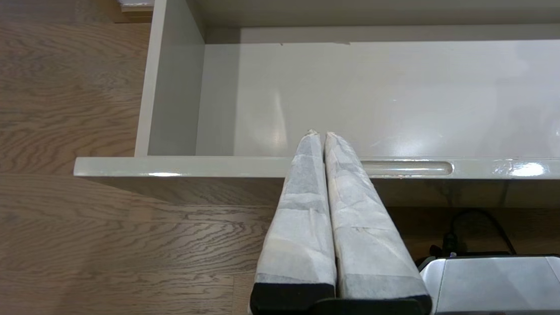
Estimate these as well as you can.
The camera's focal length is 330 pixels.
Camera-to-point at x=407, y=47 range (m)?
0.550 meters
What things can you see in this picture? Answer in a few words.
Open drawer, gripper fingers, wooden floor, black cable, silver-white device
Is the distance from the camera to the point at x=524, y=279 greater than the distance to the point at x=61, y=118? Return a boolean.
False
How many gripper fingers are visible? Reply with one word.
Two
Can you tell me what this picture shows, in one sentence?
A gripper with pale, tape-wrapped fingers is positioned at the front edge of an open, empty-looking light-coloured drawer above a wooden floor.
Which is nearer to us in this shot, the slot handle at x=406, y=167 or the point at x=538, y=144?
The slot handle at x=406, y=167
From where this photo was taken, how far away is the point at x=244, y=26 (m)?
0.585 meters
